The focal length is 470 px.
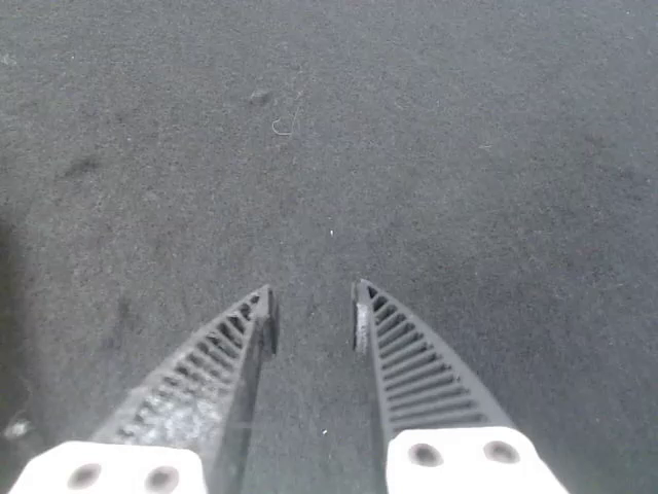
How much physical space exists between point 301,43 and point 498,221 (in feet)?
0.43

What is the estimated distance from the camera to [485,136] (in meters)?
0.20

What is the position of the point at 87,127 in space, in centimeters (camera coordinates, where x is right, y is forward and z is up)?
(-11.1, 22.2, 5.4)

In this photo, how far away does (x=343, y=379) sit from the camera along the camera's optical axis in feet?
0.55

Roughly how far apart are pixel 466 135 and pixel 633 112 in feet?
0.24

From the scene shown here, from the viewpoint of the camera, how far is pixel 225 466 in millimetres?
85

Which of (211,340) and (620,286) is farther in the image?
(620,286)

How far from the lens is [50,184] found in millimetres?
209

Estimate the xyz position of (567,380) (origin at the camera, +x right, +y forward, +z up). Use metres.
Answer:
(0.084, 0.161, -0.048)

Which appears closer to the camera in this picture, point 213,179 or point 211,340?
point 211,340

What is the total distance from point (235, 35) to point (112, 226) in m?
0.12

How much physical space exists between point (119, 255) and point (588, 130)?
0.21 m

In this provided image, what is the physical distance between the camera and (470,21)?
0.23 m

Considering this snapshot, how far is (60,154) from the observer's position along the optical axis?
0.707 ft

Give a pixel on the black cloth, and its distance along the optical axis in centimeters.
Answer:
[411,125], 21.1 centimeters

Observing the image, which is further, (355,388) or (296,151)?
(296,151)

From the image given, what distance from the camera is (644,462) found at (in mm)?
149

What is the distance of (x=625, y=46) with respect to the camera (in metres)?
0.22
